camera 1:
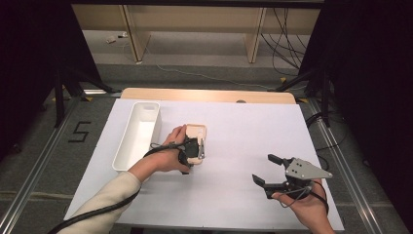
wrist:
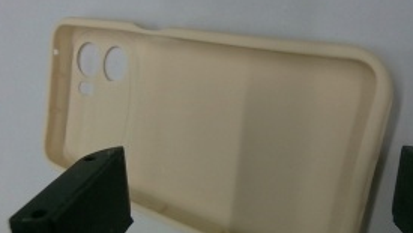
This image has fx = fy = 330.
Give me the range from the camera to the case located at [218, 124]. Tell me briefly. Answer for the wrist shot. It's about 13.8 cm away.
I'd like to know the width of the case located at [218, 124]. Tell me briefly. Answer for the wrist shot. 8.5 cm or so.
